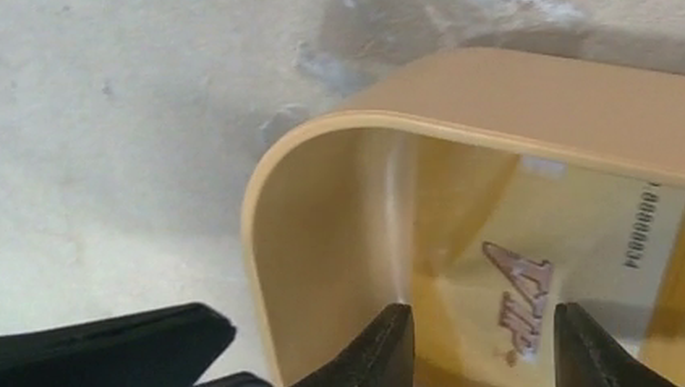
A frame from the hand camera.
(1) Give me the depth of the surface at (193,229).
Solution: 223 mm
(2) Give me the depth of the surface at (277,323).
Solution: 148 mm
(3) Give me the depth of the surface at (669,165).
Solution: 85 mm
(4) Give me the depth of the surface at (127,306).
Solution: 269 mm
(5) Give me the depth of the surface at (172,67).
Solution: 193 mm
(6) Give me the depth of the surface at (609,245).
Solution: 136 mm
